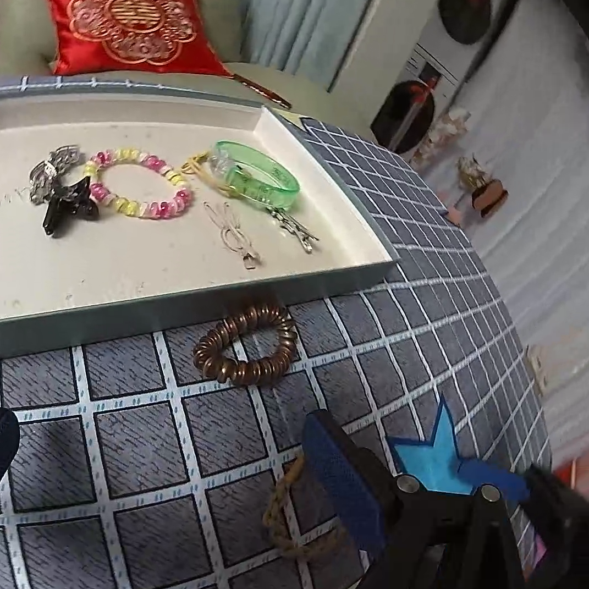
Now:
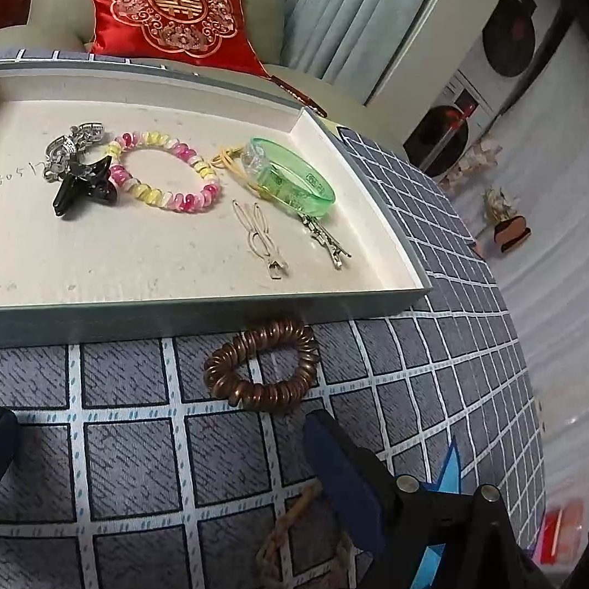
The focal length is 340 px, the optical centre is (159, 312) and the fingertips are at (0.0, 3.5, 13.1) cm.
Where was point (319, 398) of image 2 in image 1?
[303, 371]
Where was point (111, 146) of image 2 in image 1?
[88, 166]
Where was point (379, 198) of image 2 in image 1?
[342, 181]
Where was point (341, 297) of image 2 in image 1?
[308, 277]
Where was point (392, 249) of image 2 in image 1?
[360, 228]
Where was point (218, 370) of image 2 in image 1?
[205, 353]
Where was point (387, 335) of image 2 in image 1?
[363, 307]
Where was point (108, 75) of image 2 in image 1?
[77, 98]
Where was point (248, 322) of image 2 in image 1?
[228, 309]
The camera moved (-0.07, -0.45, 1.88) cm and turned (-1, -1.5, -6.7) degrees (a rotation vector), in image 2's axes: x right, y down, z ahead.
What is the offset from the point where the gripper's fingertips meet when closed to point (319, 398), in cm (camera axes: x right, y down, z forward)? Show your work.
In image 1: (303, 371)
Lens distortion: too large to triangulate
Depth by eye ≈ 14.9 cm
Right of the camera ≈ 7.8 cm
Down from the camera ≈ 4.2 cm
From the fingertips = (right, down, depth) - fingertips = (7.8, 4.2, 14.9) - (0.0, 3.5, 13.1) = (7.8, 0.7, 1.8) cm
Would closing now pinch that exact spot? no
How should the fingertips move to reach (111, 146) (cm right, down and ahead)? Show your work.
In image 1: (88, 166)
Lens distortion: too large to triangulate
Depth by eye ≈ 18.4 cm
Right of the camera ≈ -2.8 cm
Down from the camera ≈ -9.9 cm
From the fingertips = (right, down, depth) - fingertips = (-2.8, -9.9, 18.4) - (0.0, 3.5, 13.1) = (-2.8, -13.4, 5.3) cm
Would closing now pinch that exact spot? no
